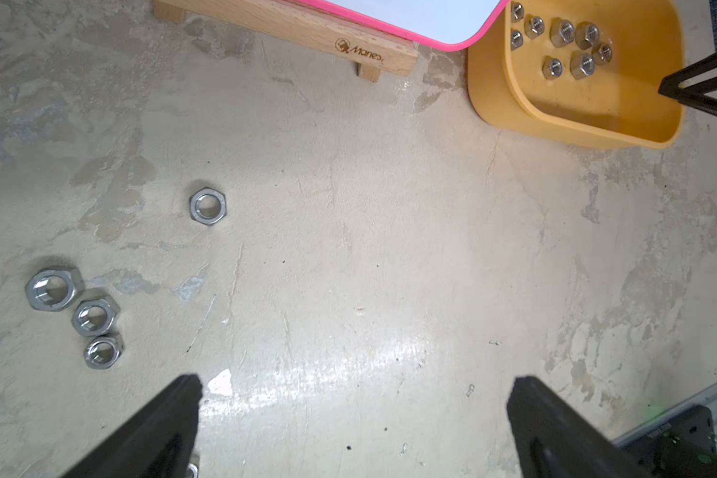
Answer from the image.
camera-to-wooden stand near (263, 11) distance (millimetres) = 199
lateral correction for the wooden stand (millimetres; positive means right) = -59
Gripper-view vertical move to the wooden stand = up
